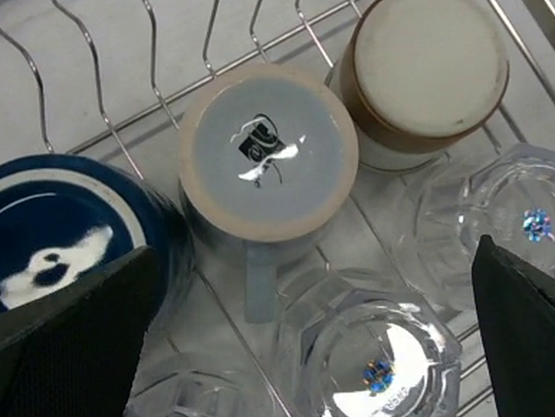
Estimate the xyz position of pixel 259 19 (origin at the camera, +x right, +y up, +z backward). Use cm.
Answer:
(-1.0, 11.3, -33.7)

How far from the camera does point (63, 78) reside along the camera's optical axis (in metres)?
0.33

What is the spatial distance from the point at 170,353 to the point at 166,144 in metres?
0.12

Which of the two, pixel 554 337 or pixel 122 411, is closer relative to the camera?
pixel 554 337

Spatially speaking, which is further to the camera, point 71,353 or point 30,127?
point 30,127

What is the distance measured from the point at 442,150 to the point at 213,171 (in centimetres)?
11.2

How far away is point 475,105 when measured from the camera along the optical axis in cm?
22.0

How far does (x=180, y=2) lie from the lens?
336mm

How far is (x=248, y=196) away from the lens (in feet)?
0.67

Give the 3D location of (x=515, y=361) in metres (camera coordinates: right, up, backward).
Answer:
(0.047, -0.030, -0.106)

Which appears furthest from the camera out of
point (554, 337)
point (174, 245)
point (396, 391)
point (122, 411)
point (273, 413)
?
point (273, 413)

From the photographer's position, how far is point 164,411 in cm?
20.8

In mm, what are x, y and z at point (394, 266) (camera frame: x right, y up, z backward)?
(69, -34, -323)

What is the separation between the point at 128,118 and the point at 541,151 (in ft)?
0.73

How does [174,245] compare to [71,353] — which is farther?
[174,245]

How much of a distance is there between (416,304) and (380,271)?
111mm

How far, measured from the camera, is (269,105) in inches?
8.22

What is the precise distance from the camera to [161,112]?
12.97 inches

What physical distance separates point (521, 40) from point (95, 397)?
32.8 cm

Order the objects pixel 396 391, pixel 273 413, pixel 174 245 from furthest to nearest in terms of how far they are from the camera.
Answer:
1. pixel 273 413
2. pixel 174 245
3. pixel 396 391

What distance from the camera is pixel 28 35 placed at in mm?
331

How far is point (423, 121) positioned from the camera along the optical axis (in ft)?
0.72

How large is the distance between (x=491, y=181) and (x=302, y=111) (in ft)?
0.26
